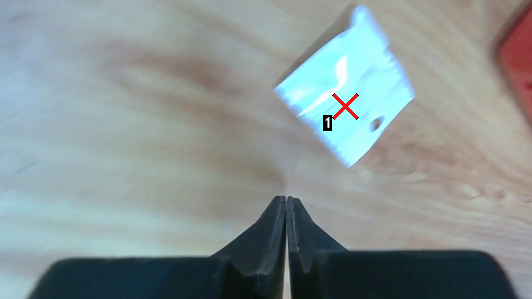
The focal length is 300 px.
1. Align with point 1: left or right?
Right.
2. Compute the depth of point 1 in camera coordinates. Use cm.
14.9 cm.
